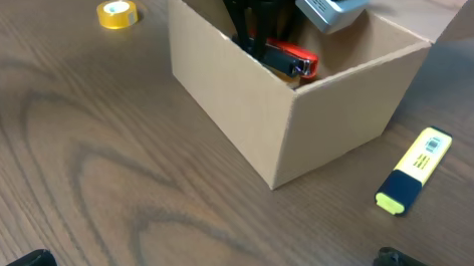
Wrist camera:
**Question:** To place the yellow tape roll at (115, 11) at the yellow highlighter at (399, 191), which direction across the image would it travel, left or right?
Options: left | right
**Answer:** right

**Question:** Relative to the photo, should the yellow highlighter at (399, 191) be pushed down or up so it arrives at the yellow tape roll at (115, 11)?
Options: down | up
**Answer:** up

**Question:** Is the yellow tape roll at (115, 11) too wide to fit in the gripper, which opens to 7 centimetres?
Options: Yes | No
**Answer:** No

**Question:** To reach the yellow tape roll at (115, 11), which is stationary, would the yellow highlighter at (399, 191) move closer to the camera or farther from the camera?
Options: farther | closer
**Answer:** farther

